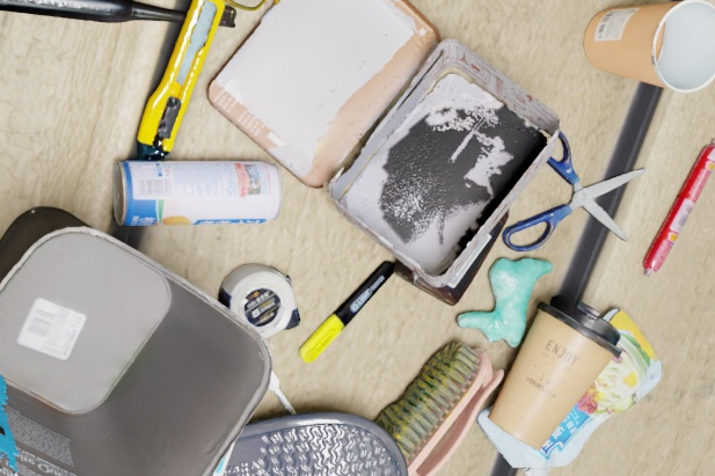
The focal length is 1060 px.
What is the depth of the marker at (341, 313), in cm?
98.7
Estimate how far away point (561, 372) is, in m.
0.986
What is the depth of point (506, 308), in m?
1.024
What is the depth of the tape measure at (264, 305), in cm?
94.2
